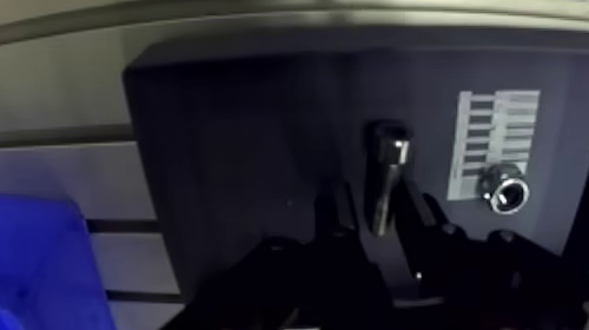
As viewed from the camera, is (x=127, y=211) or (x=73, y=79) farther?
(x=127, y=211)

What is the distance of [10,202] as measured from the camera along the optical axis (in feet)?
0.639

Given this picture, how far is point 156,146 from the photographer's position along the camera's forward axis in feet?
0.496

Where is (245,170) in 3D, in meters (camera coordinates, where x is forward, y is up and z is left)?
(0.181, -0.002, 0.020)

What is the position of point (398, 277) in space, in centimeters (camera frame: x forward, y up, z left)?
(20.9, -5.4, -5.0)

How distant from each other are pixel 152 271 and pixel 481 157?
0.549ft

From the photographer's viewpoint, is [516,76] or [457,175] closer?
[516,76]

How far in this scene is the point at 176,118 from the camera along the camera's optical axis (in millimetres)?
164

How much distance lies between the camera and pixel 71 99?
0.173 meters

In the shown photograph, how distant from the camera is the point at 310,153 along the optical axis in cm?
17.7

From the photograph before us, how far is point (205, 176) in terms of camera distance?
0.182 meters

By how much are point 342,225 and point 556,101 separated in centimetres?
10.5

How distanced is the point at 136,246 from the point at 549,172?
199mm

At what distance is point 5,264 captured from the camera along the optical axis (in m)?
0.156

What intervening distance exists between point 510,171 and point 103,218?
187 millimetres

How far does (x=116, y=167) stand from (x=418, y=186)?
13.1 centimetres

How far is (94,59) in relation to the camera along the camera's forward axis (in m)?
0.164

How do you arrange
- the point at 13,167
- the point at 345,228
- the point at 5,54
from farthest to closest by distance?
the point at 13,167 → the point at 5,54 → the point at 345,228

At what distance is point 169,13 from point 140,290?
14.8 cm

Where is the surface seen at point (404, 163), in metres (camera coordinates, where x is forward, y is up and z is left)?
(0.165, 0.001, -0.041)

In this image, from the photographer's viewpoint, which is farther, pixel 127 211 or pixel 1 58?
pixel 127 211

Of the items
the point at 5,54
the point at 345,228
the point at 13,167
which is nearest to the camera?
the point at 345,228

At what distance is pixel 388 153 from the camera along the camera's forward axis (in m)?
0.163
